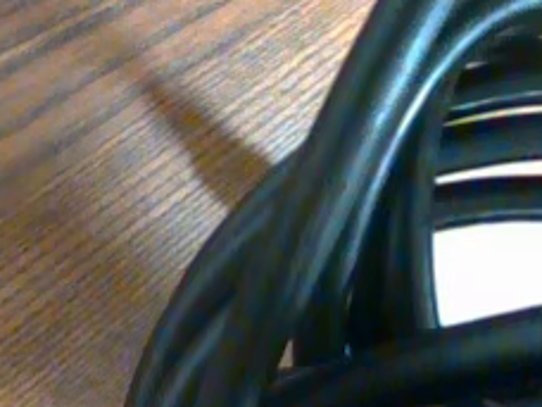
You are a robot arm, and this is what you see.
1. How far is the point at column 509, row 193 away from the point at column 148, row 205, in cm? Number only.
9.2
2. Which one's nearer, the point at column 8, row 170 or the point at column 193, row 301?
point at column 193, row 301
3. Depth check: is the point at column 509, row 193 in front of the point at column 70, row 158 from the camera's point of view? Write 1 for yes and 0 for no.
1
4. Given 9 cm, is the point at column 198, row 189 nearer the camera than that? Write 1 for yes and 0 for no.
0
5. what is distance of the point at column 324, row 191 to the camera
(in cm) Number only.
7.9
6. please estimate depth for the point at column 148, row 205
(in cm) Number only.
17.7
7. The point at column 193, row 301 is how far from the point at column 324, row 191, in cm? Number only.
2.4
